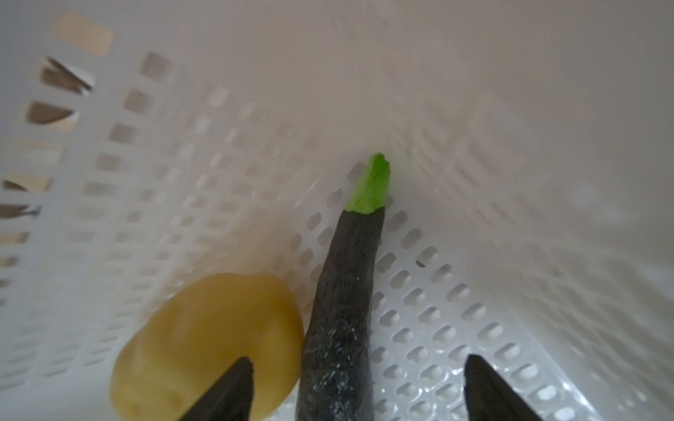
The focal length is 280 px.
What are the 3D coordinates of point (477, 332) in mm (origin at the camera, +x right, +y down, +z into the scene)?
(61, 49, 112)

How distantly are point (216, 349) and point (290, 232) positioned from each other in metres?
0.06

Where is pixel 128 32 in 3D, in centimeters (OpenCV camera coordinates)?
(-4.3, -3.5, 6.2)

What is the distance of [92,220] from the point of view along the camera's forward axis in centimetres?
9.3

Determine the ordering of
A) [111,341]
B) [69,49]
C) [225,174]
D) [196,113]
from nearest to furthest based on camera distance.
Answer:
[69,49] < [196,113] < [225,174] < [111,341]

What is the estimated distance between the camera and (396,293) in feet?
0.41

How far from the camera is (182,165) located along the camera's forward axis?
0.10 metres

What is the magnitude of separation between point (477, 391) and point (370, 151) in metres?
0.09

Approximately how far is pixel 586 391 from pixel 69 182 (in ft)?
0.59

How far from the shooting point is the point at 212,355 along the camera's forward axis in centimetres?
11.1

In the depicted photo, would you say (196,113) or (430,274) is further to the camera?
(430,274)

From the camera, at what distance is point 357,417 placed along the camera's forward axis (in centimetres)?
10.4

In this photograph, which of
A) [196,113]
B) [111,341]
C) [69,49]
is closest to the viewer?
[69,49]

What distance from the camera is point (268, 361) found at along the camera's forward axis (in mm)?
112

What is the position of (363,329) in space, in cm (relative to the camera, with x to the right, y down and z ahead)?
(1.1, 4.4, 10.7)

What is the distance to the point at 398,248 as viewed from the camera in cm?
12.4

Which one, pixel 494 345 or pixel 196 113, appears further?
pixel 494 345

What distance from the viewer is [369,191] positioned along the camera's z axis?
0.11 metres

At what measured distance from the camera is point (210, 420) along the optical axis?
0.07m

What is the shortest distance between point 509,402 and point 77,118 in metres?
0.12

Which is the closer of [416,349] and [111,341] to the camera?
[416,349]

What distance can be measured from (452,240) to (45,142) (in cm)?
12.7

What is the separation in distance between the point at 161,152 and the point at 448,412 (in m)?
0.15
